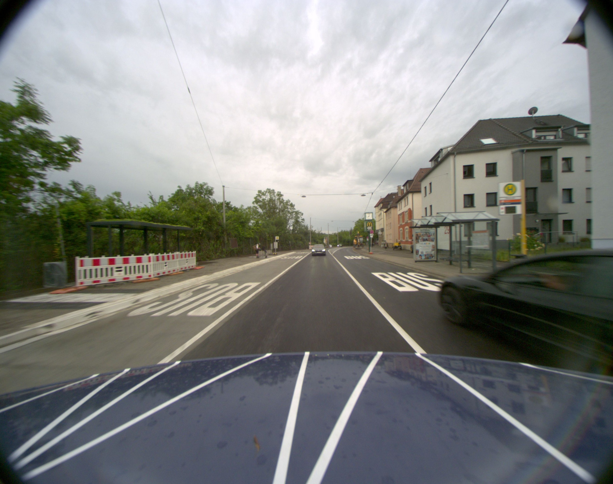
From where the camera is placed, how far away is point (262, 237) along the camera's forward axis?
3646 cm

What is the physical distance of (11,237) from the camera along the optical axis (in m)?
7.10

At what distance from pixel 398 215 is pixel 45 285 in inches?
2161

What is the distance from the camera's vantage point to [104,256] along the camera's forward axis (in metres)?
10.5

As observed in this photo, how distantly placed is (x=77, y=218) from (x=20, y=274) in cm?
294

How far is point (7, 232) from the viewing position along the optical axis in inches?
273

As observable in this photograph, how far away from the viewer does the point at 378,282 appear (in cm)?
885

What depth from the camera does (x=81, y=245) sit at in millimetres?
9478

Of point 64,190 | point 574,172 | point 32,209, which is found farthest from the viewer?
point 574,172

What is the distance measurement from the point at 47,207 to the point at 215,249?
1339cm

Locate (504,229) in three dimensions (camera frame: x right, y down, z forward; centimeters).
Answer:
(1842, -144, 2020)

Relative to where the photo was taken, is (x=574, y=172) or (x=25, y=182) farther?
(x=574, y=172)

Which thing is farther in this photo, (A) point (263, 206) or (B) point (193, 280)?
(A) point (263, 206)

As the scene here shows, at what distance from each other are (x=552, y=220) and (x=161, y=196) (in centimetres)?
3349

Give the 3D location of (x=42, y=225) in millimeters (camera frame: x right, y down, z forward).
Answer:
(-11058, -781, 8965)

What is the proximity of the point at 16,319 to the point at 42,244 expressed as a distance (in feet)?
16.6

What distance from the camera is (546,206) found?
63.1ft

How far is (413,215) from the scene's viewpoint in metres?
35.7

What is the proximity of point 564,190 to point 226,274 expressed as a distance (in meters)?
29.8

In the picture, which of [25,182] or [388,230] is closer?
[25,182]

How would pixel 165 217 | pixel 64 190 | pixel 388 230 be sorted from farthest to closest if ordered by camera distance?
pixel 388 230 → pixel 165 217 → pixel 64 190

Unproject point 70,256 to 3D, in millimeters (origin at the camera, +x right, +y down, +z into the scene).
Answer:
(-9958, 486, 9019)

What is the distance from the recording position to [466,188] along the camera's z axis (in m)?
20.8
